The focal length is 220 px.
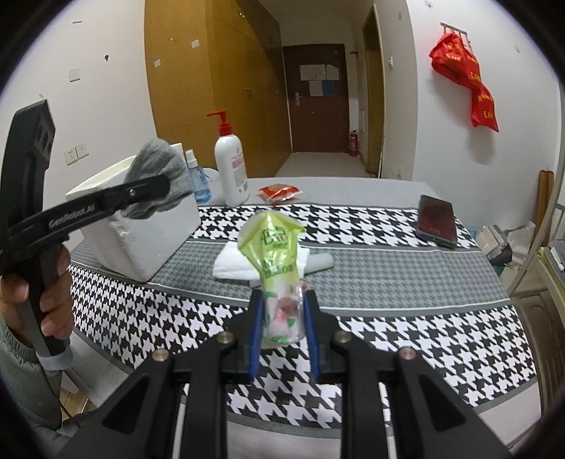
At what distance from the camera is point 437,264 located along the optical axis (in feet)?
0.806

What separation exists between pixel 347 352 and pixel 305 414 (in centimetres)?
11.8

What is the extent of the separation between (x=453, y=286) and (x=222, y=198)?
47.9 centimetres

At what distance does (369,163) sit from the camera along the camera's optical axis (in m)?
2.573

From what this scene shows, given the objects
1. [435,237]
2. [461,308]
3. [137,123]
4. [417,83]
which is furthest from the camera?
[137,123]

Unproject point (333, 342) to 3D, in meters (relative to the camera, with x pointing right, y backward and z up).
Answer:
(0.019, -0.075, -0.039)

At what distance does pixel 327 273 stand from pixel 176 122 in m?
1.633

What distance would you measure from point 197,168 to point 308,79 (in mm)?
3590

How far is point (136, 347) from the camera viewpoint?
186mm

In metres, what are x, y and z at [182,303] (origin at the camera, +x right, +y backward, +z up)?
(-0.125, -0.241, -0.079)

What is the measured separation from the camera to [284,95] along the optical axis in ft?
9.943

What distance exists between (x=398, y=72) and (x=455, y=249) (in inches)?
59.06

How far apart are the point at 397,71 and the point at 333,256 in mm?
1630

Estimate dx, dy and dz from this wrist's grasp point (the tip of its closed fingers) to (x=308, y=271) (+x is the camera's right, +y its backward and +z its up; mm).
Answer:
(30, -134, -2)

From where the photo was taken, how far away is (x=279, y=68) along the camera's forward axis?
2563 millimetres

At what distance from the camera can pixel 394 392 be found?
0.180ft

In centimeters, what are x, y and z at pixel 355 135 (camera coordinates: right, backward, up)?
(122.0, -318.0, 175.0)

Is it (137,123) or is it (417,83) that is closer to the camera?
(417,83)

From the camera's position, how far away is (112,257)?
0.261 metres

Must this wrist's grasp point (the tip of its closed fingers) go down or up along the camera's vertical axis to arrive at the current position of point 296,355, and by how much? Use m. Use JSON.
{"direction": "down", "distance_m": 0.070}

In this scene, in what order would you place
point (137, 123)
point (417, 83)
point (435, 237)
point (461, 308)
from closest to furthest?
point (461, 308)
point (435, 237)
point (417, 83)
point (137, 123)

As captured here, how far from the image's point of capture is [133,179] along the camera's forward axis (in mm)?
152

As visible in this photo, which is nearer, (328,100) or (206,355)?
(206,355)

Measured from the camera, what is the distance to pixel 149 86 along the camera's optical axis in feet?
3.700

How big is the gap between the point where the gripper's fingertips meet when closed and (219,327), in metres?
0.121

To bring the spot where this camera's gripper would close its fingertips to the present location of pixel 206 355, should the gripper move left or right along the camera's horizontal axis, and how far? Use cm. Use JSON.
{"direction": "left", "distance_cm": 2.9}

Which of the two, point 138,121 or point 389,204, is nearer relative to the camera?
point 389,204
